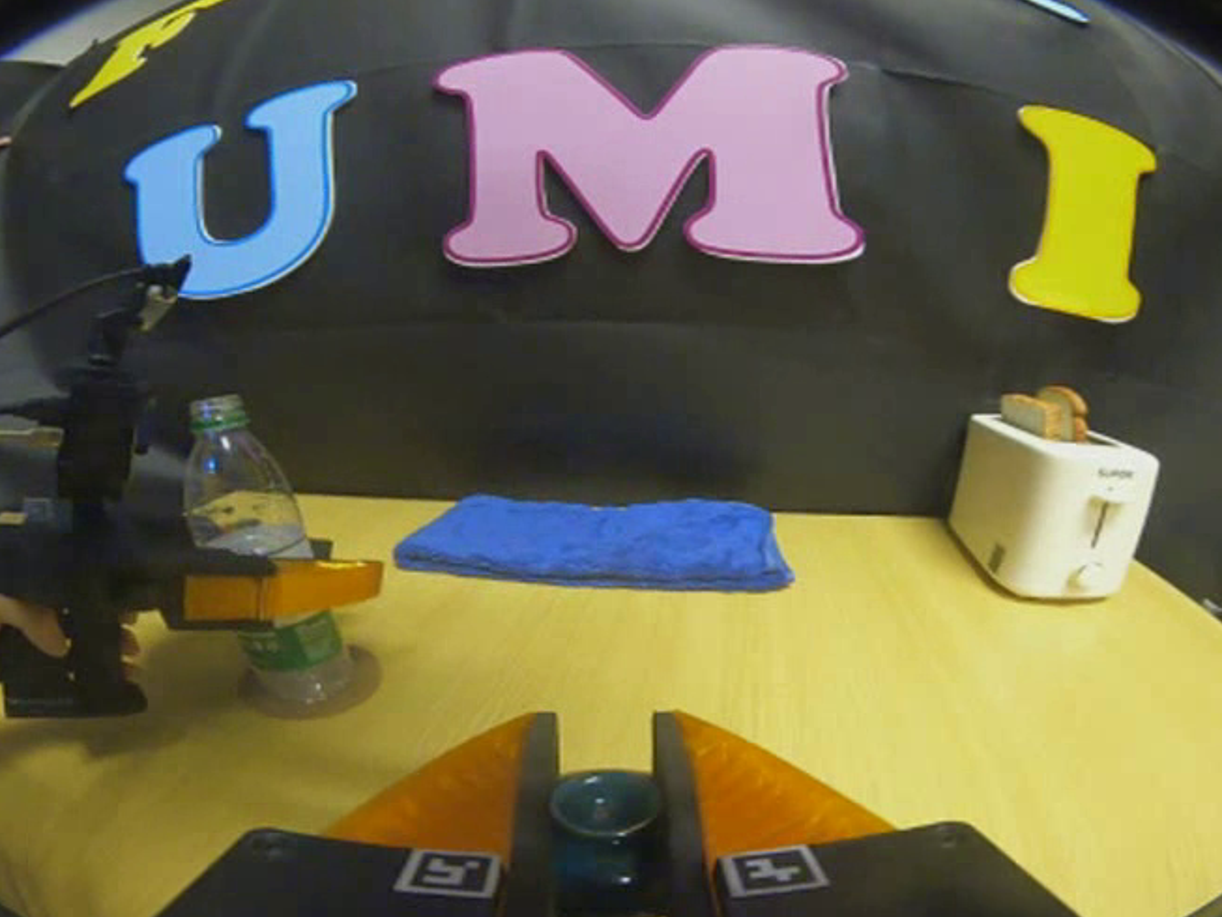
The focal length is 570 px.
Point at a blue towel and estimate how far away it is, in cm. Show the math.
Pixel: (683, 547)
Endpoints: (407, 540), (777, 546)
Span in pixels = √((777 - 407)² + (546 - 540)²) = 370 px
Actual span ≈ 34.1 cm
Distance from the camera = focal length × actual span / span in pixels = 570 × 34.1 / 370 = 52.5 cm
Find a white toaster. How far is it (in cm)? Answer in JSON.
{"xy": [1050, 494], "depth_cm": 32.6}
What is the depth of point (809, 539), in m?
0.533
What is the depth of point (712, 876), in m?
0.070
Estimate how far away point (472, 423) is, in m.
0.580
